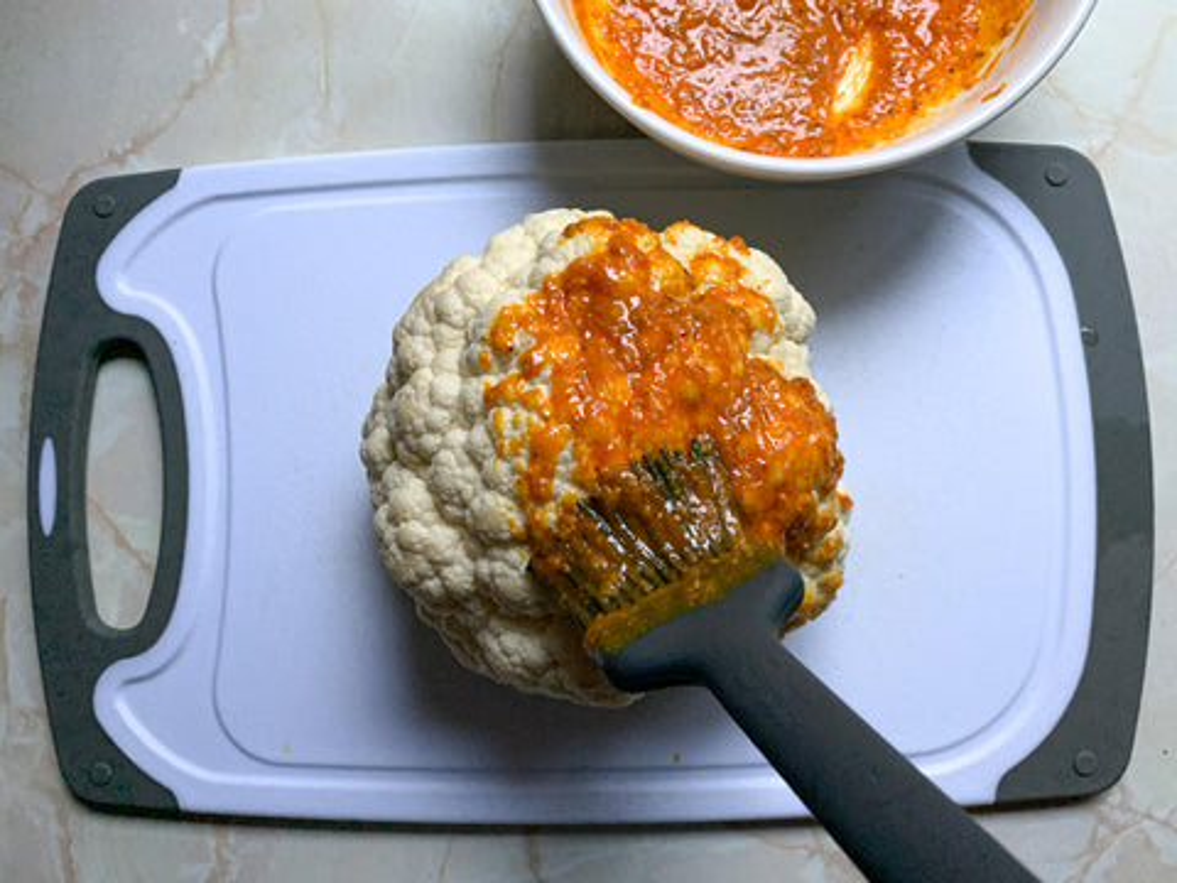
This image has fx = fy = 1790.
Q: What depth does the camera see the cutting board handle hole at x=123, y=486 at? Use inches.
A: 24.0 inches
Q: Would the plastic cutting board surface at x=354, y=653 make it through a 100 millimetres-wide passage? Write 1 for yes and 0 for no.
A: 0
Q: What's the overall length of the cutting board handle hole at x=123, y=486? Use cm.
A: 9.6 centimetres
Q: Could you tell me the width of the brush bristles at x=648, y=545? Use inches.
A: 2.2 inches
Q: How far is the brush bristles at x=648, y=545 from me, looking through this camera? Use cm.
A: 49.5 centimetres
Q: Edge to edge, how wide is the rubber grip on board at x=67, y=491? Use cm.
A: 5.3 centimetres
